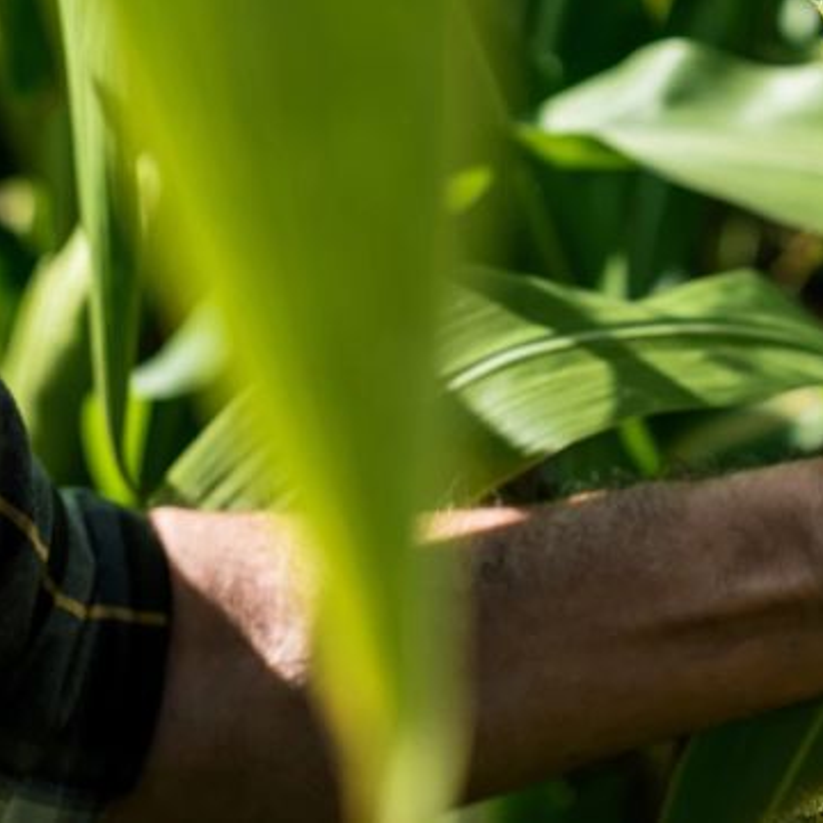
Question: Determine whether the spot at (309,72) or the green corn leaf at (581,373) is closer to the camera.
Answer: spot at (309,72)

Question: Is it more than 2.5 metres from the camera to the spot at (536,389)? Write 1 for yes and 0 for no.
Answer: 0

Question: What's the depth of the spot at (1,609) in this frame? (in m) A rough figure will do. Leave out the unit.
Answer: 1.1

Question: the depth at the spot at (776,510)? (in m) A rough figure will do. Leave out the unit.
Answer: 1.2

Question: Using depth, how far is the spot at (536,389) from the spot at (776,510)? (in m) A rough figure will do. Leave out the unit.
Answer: 0.1

